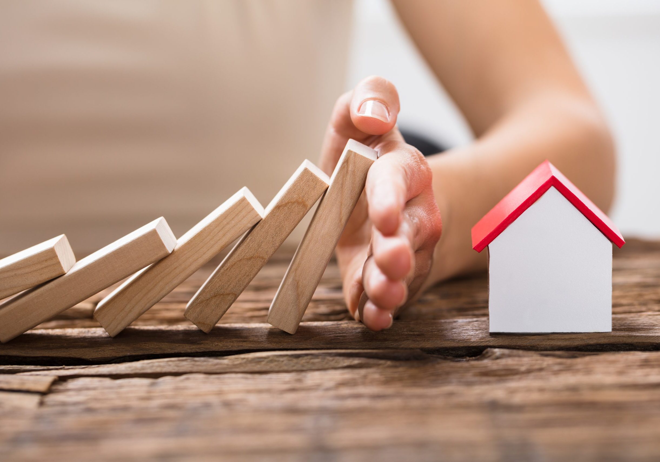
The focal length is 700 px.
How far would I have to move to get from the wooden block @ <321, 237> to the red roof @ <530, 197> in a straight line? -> 7.5 centimetres
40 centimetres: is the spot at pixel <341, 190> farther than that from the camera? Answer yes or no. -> no
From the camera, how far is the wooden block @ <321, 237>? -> 25.2 centimetres
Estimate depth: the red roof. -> 24.6 centimetres
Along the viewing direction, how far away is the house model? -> 25.1 centimetres
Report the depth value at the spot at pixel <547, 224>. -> 24.9 centimetres
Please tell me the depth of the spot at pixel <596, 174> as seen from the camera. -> 36.7 centimetres
